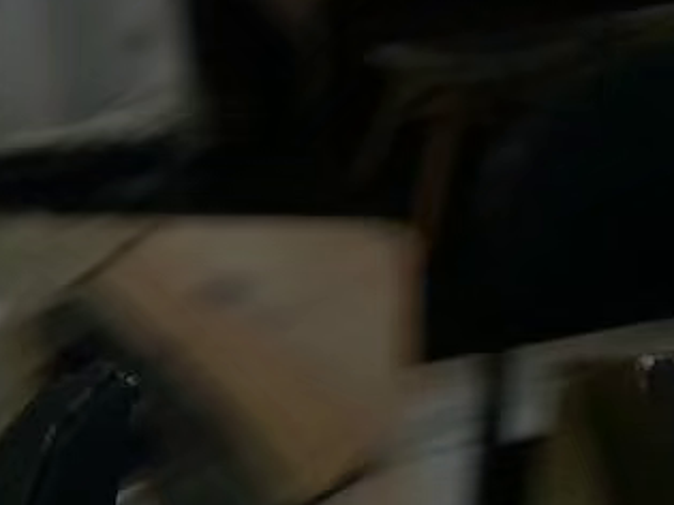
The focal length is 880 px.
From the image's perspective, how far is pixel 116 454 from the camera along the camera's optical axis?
0.319ft

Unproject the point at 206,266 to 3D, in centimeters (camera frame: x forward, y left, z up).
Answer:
(38.8, 5.8, -0.6)

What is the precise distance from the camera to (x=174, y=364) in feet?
1.075

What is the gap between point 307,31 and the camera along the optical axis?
89.6cm

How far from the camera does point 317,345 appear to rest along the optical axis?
34.9 cm

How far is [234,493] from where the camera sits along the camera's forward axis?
26.7 cm

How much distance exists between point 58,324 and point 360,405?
122 millimetres

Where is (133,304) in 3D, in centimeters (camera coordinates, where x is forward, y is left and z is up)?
(35.8, 8.3, -2.1)

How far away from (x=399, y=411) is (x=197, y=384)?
0.074 meters

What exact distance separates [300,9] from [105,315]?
61.2 cm

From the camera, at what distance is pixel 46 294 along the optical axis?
394mm

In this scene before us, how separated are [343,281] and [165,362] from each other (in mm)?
93

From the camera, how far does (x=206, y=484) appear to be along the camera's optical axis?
270 mm

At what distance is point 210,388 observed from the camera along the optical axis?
320 millimetres

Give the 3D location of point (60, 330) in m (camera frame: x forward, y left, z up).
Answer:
(0.336, 0.107, -0.030)

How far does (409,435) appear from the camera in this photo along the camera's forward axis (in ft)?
1.018
